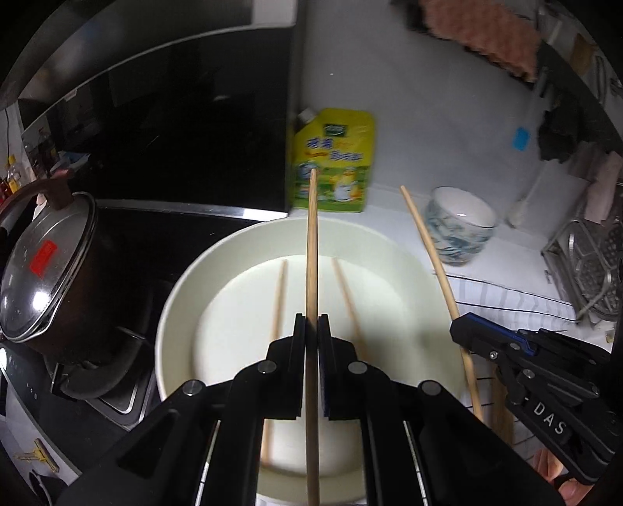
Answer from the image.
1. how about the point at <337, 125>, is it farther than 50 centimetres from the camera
nope
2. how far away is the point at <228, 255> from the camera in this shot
The point at <228, 255> has a depth from the camera of 25.6 centimetres.
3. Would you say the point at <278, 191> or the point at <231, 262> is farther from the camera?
Between the point at <278, 191> and the point at <231, 262>, the more distant from the lens is the point at <278, 191>.
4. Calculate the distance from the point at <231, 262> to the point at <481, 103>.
Straight-line distance, the point at <231, 262> to the point at <481, 103>: 45.0 centimetres.
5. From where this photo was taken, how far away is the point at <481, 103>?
The point at <481, 103> is at a depth of 24.7 centimetres.
